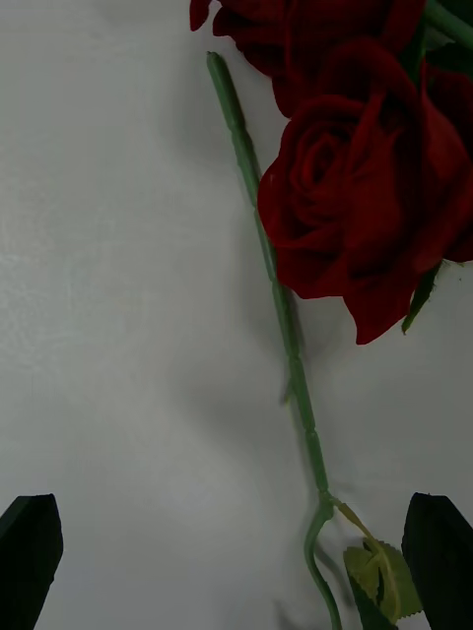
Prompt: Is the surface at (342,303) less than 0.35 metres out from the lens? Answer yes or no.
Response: yes

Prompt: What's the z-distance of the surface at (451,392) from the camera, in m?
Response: The depth is 0.180 metres.

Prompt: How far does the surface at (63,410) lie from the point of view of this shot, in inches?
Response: 6.8 inches from the camera.

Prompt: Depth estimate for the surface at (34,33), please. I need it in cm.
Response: It's 15.1 centimetres away.

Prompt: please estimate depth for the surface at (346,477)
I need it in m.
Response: It's 0.184 metres away.

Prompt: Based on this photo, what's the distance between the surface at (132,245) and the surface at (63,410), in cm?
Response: They're about 8.1 centimetres apart.

